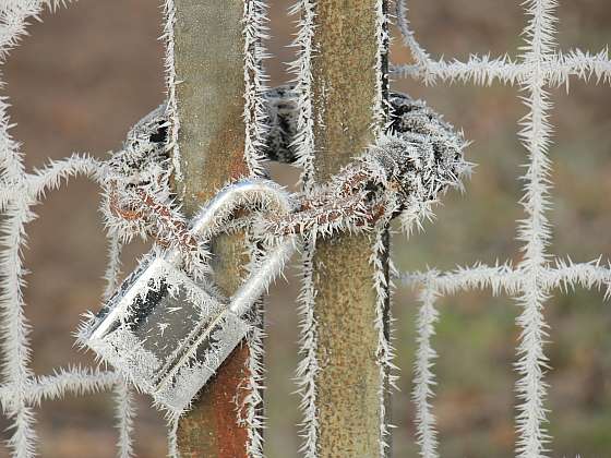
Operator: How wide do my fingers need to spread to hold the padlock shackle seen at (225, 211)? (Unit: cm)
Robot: Approximately 3.1 cm.
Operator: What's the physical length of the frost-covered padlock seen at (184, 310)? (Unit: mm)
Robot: Approximately 73 mm.
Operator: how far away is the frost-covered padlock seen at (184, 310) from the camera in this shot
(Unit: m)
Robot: Approximately 0.444 m.
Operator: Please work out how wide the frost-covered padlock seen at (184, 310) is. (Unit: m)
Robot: Approximately 0.038 m.
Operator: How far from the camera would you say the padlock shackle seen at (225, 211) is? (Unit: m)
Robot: Approximately 0.444 m.
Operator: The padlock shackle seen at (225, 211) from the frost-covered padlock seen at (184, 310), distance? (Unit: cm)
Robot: Approximately 3.2 cm.
